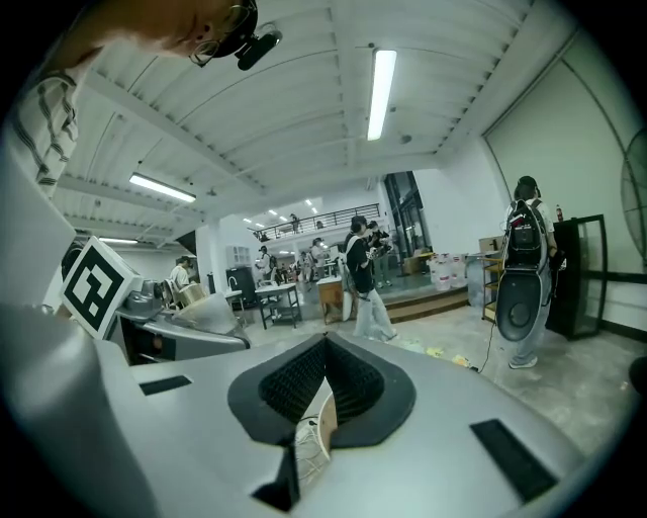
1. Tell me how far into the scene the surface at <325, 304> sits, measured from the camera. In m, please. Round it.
Its depth is about 2.53m.
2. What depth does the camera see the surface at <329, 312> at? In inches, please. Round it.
It's roughly 105in from the lens.
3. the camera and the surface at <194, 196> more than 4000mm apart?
No
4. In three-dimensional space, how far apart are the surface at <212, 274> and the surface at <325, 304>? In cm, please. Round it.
It's about 296cm.
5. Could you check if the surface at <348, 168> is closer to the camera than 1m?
No
